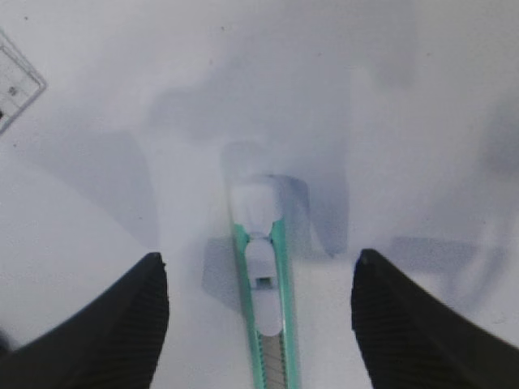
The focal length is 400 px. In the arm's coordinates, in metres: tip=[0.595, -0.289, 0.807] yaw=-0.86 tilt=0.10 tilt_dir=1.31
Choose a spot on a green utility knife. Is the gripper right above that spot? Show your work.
Green utility knife: pixel (263, 283)
Where the gripper would land: (256, 262)
Offset right in the picture ≈ 0.002 m
Offset up in the picture ≈ -0.007 m
Picture right, in the arm's axes = (cos(yaw), sin(yaw)) = (cos(-0.86), sin(-0.86)) = (0.652, -0.758)
Picture up, in the arm's axes = (-sin(yaw), cos(yaw)) = (0.758, 0.652)
Move = offset right * picture right + offset up * picture up = 0.002 * (0.652, -0.758) + (-0.007) * (0.758, 0.652) = (-0.004, -0.006) m
New position = tip + move = (0.595, -0.289) + (-0.004, -0.006) = (0.591, -0.295) m
Length of the move = sqrt((-0.004)^2 + (-0.006)^2) = 0.007 m
Lined up (within 0.02 m)? 0.007 < 0.02, so yes
